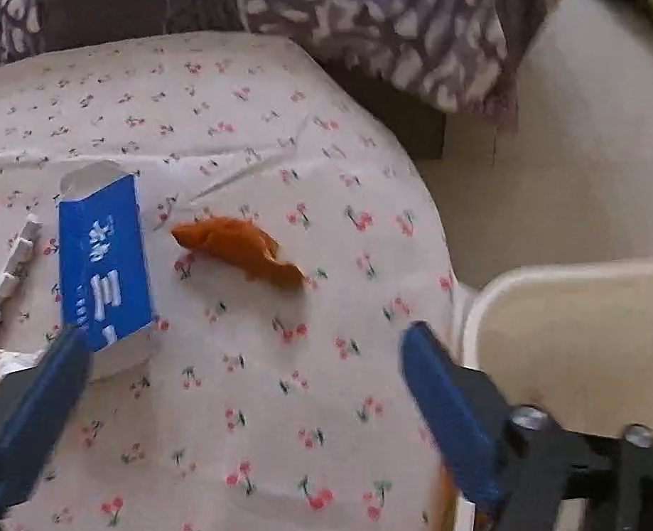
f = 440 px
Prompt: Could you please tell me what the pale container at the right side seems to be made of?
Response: It seems to be made of plastic.

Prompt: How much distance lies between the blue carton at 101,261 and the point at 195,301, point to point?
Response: It's about 5.7 cm.

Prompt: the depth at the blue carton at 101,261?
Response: Somewhere near 21.6 cm.

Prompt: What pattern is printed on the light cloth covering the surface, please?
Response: Small red cherries with green leaves

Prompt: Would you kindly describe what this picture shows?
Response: A gripper with blue-padded fingers is over a cloth-covered surface holding an open blue and white box and a curled orange-brown piece that looks like peel, with a pale bin to the right.

